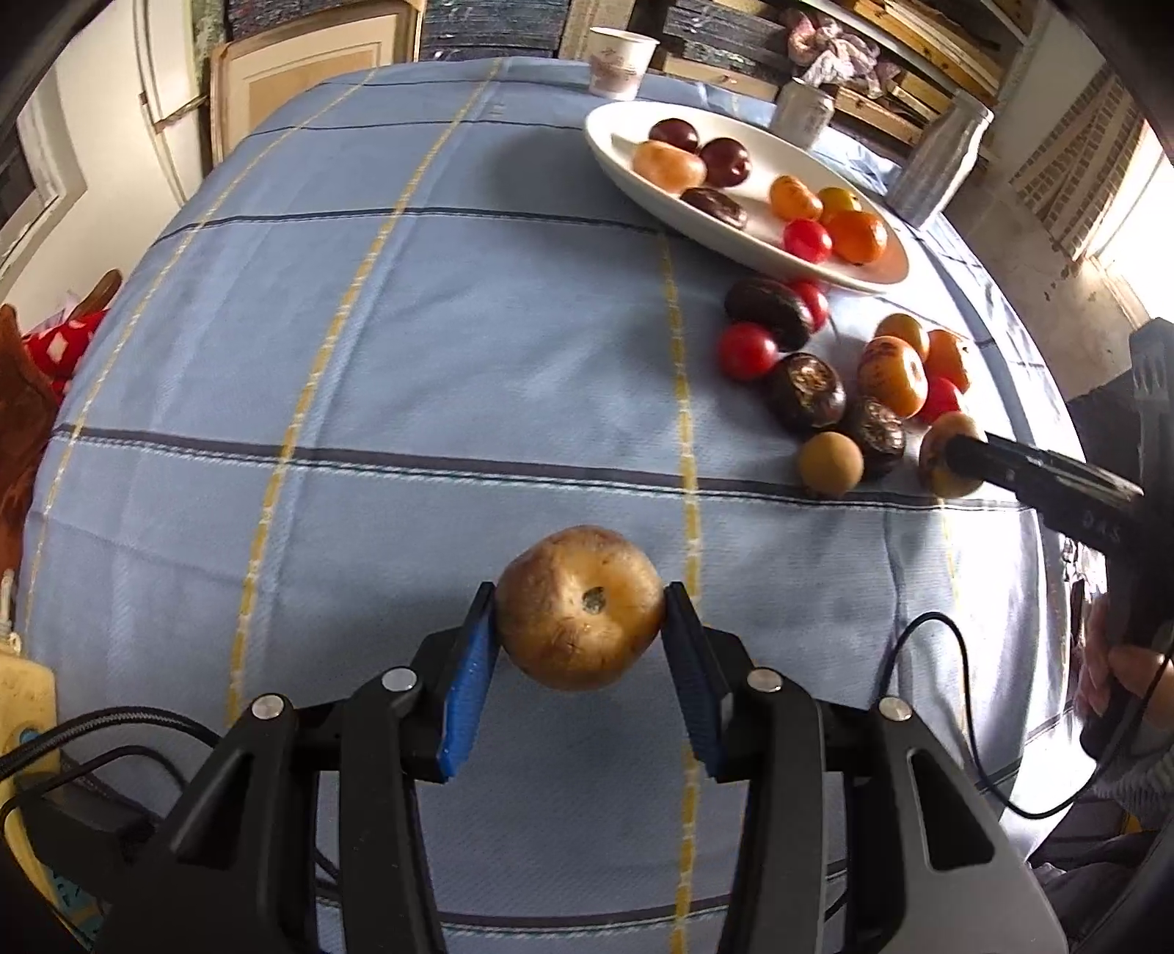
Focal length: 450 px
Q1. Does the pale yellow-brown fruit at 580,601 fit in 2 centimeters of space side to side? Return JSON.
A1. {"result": false}

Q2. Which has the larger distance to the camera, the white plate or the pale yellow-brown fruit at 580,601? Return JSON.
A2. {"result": "white plate"}

